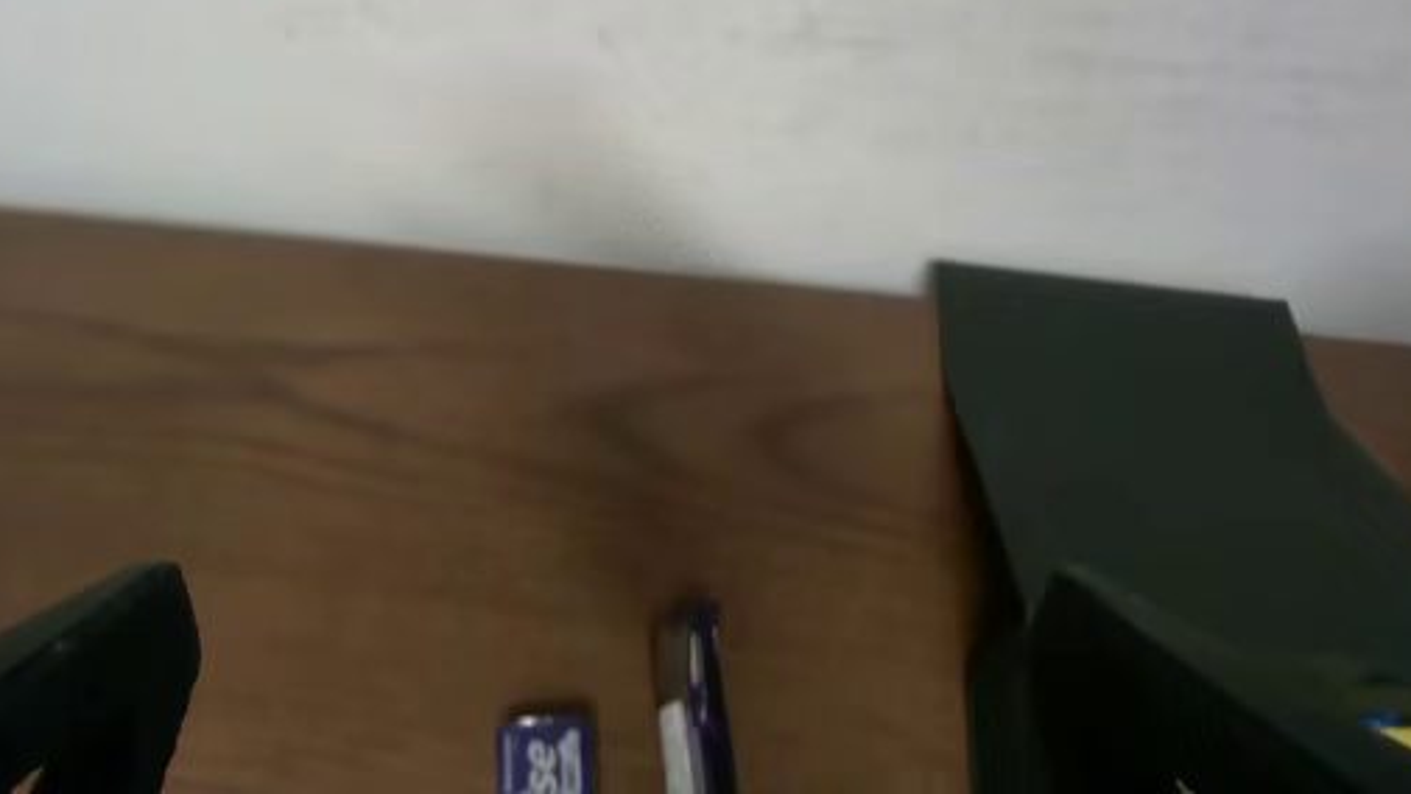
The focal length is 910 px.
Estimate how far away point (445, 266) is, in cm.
54.9
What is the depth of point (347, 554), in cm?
43.7
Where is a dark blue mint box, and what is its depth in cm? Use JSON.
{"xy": [546, 739], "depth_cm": 36.3}
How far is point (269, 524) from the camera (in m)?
0.447
